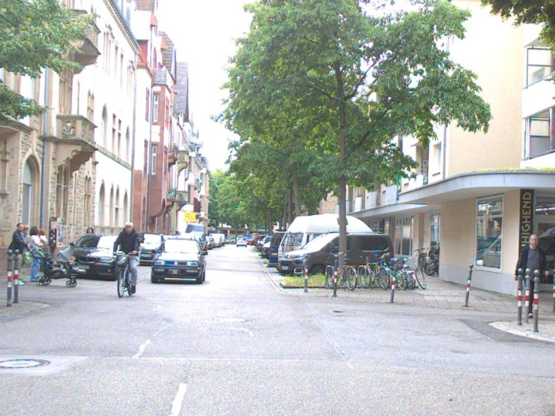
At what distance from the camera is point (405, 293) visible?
2679cm

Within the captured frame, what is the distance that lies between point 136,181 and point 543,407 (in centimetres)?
5747

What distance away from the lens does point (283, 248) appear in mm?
37057

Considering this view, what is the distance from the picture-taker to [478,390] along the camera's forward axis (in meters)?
9.36

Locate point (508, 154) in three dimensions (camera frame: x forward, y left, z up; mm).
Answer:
(42037, -10550, 2363)

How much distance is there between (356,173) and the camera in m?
33.2

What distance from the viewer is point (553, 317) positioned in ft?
65.2

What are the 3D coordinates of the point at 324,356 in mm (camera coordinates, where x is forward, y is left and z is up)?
(11384, -577, -1739)

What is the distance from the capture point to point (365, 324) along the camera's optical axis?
52.8 feet

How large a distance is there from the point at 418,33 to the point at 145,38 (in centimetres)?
3884

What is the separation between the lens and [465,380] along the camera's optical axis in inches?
392

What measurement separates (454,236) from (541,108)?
5694 millimetres

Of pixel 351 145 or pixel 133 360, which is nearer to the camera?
pixel 133 360

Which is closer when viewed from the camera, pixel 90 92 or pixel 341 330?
pixel 341 330

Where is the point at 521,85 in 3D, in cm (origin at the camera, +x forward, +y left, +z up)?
(4211, -1118, 536)

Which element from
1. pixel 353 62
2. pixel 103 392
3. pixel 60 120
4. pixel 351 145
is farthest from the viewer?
pixel 60 120

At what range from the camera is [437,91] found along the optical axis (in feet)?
98.1

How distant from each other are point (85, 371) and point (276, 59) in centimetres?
2184

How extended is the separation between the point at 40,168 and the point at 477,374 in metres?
25.2

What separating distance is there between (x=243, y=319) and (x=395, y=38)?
15248 millimetres

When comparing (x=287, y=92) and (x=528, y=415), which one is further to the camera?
(x=287, y=92)

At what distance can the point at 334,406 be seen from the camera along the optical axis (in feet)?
26.6

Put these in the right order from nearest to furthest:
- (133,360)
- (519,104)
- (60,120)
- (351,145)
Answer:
(133,360) < (351,145) < (60,120) < (519,104)
